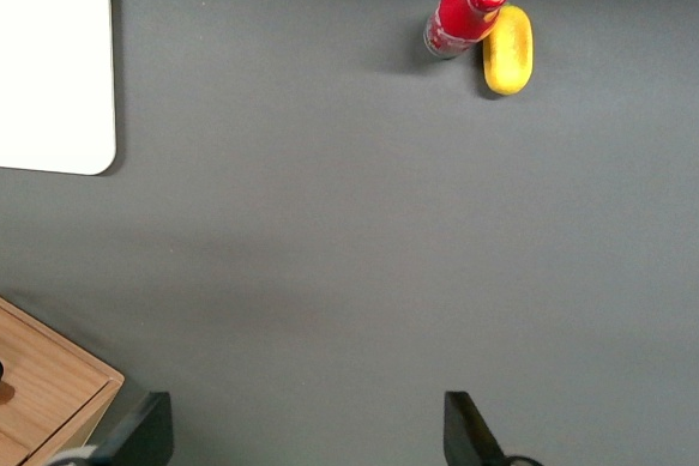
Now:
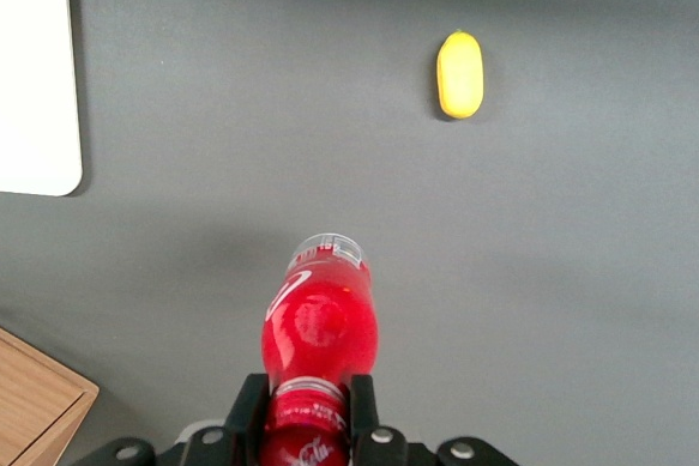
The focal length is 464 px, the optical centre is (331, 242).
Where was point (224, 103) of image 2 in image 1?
[264, 79]
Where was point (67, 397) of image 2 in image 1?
[93, 384]
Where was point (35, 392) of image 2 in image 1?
[61, 377]
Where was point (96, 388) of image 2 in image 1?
[121, 377]
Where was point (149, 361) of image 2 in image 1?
[177, 348]
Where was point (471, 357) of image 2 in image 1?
[512, 346]
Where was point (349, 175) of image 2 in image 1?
[390, 154]
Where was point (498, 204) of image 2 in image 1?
[542, 184]
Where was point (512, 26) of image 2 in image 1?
[560, 1]
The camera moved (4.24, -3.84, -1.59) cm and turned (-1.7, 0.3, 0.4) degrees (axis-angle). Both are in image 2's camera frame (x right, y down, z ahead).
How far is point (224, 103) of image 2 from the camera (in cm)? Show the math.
Match in image 1: (264, 79)
Lens distortion: small
With the camera's turn undone = (264, 79) rotated by (1.7, -0.3, -0.4) degrees = (260, 64)
Shift in y = 64 - 103 = -39 px
Pixels from centre = 64 - 242 = -178 px
Depth = (focal length * move down - pixels from centre * move ahead) / shift = (464 * (-3.84) - (-178) * (-1.59)) / (-39) = (-1781.76 - 283.02) / (-39) = -2064.78 / (-39) = 52.9 cm
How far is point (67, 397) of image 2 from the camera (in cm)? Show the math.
Match in image 1: (93, 384)
Lens distortion: small
With the camera's turn undone = (93, 384) rotated by (1.7, -0.3, -0.4) degrees = (93, 371)
Shift in x = 93 - 67 = 26 px
Pixels from centre = 93 - 331 = -238 px
Depth = (focal length * move right - pixels from centre * move ahead) / shift = (464 * 4.24 - (-238) * (-1.59)) / 26 = (1967.36 - 378.42) / 26 = 1588.94 / 26 = 61.1 cm
